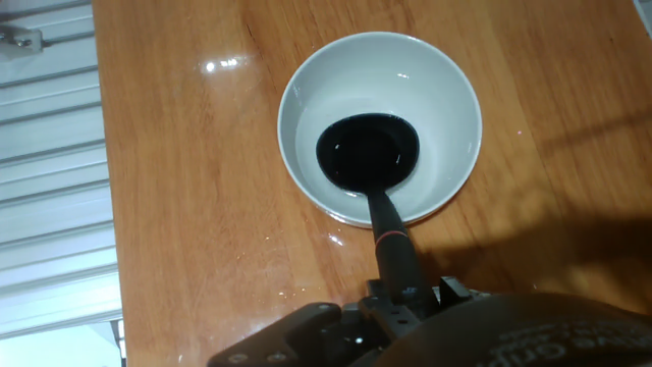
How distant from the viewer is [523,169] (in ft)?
1.565

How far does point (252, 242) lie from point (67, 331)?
0.192 metres

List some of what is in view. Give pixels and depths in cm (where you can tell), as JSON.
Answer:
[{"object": "bowl", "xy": [295, 121], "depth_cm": 44.5}, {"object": "handle", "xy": [392, 250]}]

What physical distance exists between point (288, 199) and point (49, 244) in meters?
0.244

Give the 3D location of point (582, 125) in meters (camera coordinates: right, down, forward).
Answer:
(0.264, -0.063, 0.489)

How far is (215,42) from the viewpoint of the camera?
1.711ft

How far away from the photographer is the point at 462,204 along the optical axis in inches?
18.43

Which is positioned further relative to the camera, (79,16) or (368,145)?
(79,16)

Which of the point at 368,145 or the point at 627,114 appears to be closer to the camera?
the point at 368,145

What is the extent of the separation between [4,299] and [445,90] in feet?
1.553

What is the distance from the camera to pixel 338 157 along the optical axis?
43.0 cm

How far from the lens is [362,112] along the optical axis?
0.476 meters

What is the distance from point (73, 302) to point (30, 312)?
4.3cm

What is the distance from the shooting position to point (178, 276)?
0.453 metres

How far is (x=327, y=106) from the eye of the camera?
472 mm

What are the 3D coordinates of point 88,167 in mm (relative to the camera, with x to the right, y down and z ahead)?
(-257, -19, 487)

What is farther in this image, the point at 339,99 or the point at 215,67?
the point at 215,67

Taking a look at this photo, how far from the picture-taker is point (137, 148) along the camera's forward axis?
1.607 ft
